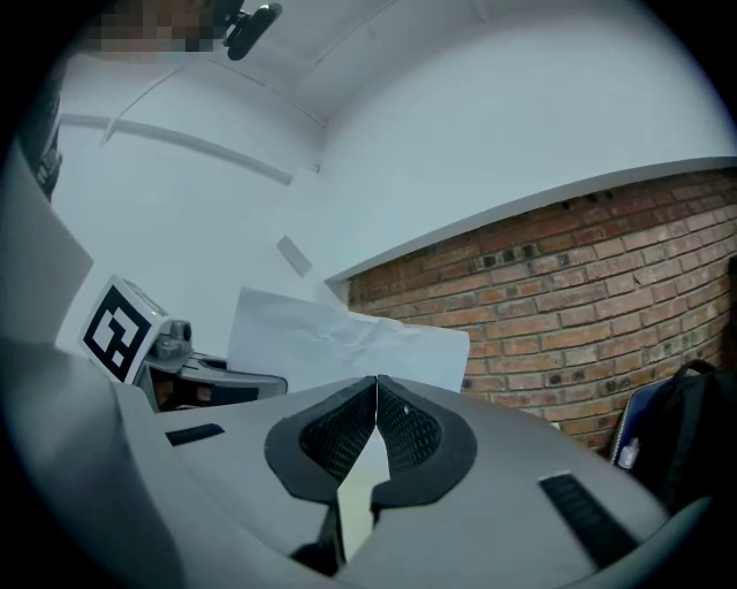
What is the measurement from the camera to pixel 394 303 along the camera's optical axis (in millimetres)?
780

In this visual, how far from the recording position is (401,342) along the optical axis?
208mm

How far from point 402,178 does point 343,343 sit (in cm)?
68.8

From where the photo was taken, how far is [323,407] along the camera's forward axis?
0.223ft

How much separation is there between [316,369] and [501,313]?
57.2cm

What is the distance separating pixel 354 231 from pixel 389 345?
2.228 feet

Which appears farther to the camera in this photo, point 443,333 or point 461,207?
point 461,207

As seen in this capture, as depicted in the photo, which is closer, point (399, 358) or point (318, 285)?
point (399, 358)

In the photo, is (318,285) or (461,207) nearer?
(461,207)

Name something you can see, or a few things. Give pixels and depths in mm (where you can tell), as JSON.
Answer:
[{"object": "brick wall", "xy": [598, 276]}, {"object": "sheet", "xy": [344, 337], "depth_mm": 193}]

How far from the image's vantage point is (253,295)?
159 mm

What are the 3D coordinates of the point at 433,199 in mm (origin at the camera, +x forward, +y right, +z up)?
(527, 205, 317)

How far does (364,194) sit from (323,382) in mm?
812

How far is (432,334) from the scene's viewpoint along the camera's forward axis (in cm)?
21.9

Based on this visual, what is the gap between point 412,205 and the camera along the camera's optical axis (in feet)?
1.903

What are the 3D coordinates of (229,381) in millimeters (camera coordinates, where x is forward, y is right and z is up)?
(112, -120, -74)

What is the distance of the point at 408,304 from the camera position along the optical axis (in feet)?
2.401

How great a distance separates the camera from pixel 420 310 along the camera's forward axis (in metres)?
0.689
